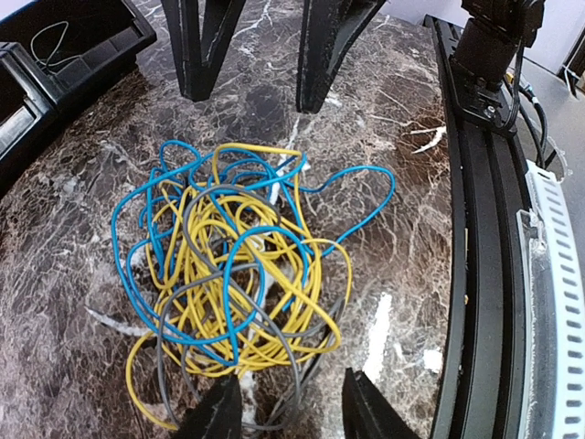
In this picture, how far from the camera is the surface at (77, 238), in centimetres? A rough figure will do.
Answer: It's 16 cm away.
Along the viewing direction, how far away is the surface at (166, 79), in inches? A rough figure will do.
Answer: The camera is 10 in from the surface at (166, 79).
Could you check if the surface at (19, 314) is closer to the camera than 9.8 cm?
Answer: Nope
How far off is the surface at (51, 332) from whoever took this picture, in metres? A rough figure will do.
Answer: That's 0.12 m.
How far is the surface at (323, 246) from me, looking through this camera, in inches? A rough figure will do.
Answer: About 6 in from the camera.
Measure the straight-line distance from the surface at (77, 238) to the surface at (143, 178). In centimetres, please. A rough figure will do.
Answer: My estimate is 6 cm.
